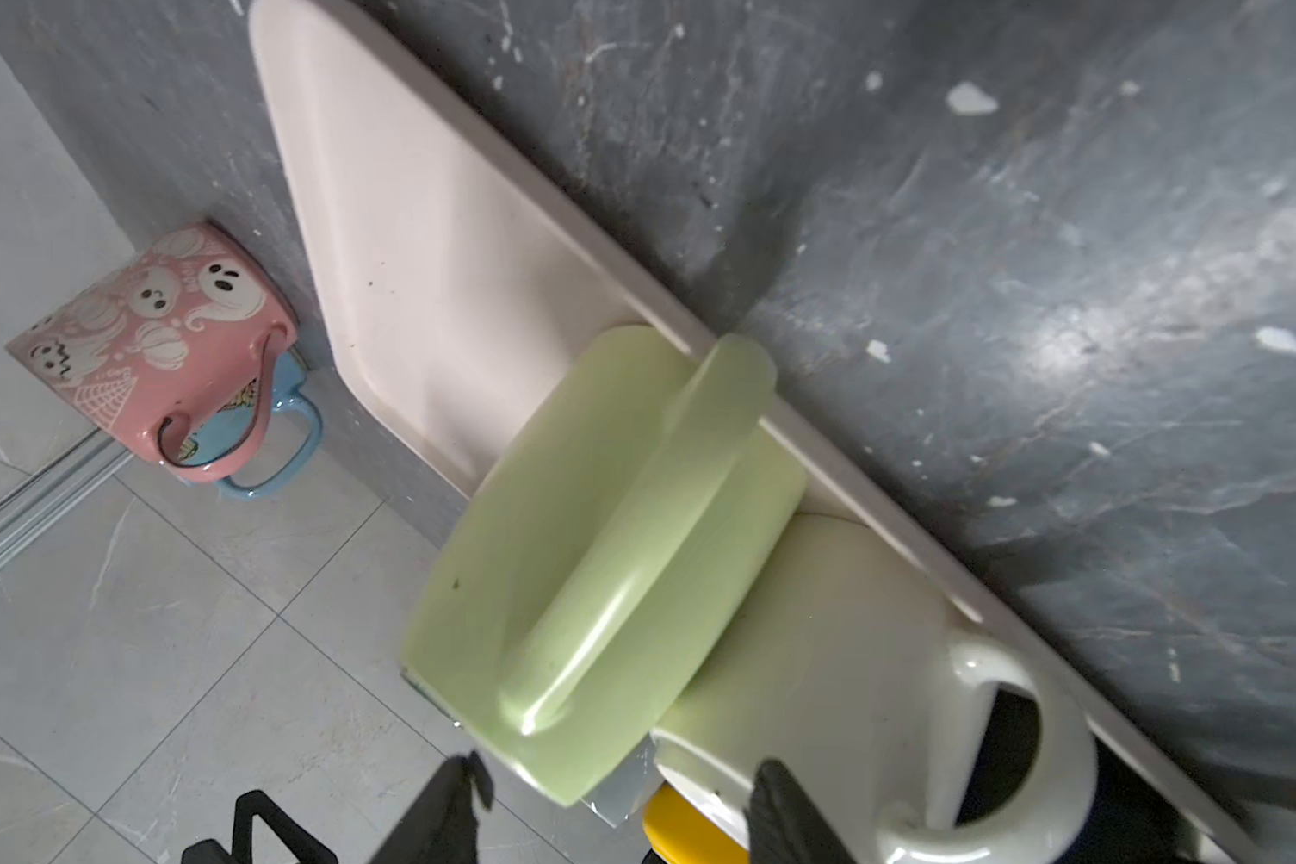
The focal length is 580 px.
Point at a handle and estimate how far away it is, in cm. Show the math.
Pixel: (714, 413)
Endpoints: (514, 724), (760, 347)
Size in pixels = sqrt((760 - 514)^2 + (724 - 347)^2) = 450 px
Actual size ≈ 8.9 cm
Depth = focal length * actual size / size in pixels = 580 * 8.9 / 450 = 11.5 cm
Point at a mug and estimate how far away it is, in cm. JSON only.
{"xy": [163, 340], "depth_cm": 32.0}
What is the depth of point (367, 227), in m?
0.229
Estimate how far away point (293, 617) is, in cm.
74.8
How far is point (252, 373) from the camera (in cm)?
36.8
